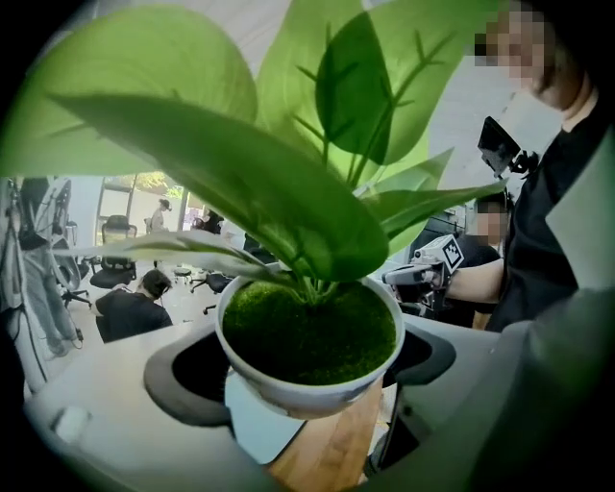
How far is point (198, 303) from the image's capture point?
1722 millimetres

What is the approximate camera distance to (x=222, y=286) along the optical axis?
1.457 meters

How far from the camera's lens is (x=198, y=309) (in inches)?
62.12
